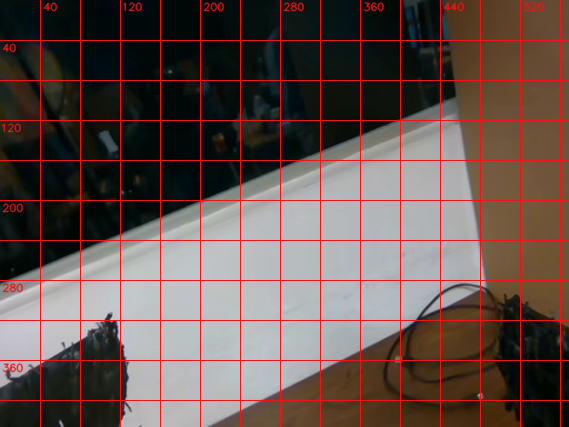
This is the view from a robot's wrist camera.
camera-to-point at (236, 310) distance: 647 mm
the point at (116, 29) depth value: 1040 mm
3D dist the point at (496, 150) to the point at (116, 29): 985 mm
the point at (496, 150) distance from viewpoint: 581 mm
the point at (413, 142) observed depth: 636 mm
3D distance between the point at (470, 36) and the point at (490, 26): 42 mm
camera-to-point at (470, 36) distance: 536 mm
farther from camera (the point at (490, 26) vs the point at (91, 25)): the point at (91, 25)
